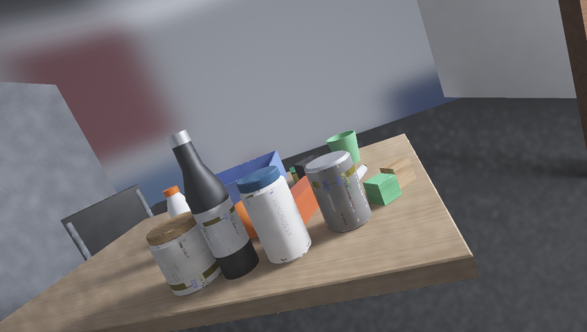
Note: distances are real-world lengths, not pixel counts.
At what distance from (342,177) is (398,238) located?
0.111m

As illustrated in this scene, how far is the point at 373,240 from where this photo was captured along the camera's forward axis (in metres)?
0.419

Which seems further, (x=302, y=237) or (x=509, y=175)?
(x=509, y=175)

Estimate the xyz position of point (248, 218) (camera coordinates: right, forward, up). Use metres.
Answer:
(-0.079, 0.549, -0.094)

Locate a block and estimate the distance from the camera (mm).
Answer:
(400, 170), 538 mm

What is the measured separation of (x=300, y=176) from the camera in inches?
29.31

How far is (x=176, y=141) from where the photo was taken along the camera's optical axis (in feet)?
1.422

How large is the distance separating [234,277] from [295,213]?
137 millimetres

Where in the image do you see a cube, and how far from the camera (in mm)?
(382, 189), 494 mm

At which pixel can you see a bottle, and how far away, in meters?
[214, 211], 0.444 meters

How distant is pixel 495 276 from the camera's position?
127.6cm

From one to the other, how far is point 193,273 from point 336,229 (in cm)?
22.5

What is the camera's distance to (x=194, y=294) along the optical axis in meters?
0.472

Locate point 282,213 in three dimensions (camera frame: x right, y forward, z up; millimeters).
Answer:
(-16, 430, -66)

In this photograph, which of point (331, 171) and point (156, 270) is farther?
point (156, 270)

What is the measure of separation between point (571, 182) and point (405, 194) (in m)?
1.746

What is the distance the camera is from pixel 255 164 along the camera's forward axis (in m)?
0.948

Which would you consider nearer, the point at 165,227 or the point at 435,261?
the point at 435,261

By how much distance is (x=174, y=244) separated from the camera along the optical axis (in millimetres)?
451

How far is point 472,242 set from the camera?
1.525m

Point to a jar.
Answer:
(183, 254)
